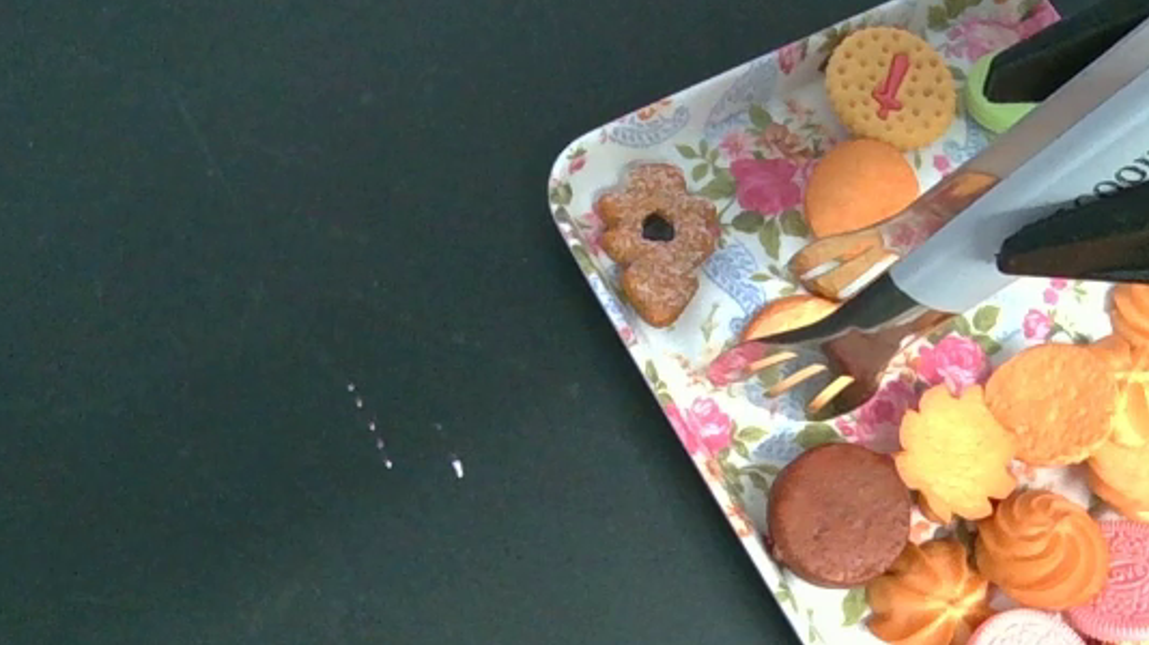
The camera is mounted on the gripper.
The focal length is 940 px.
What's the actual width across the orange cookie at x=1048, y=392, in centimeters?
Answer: Looks like 3.7 cm.
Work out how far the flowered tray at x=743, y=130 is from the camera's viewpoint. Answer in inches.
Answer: Roughly 13.0 in.
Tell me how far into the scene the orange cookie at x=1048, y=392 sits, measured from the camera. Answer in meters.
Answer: 0.309 m.
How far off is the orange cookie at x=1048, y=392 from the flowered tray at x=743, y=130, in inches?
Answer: 5.4 in or so.
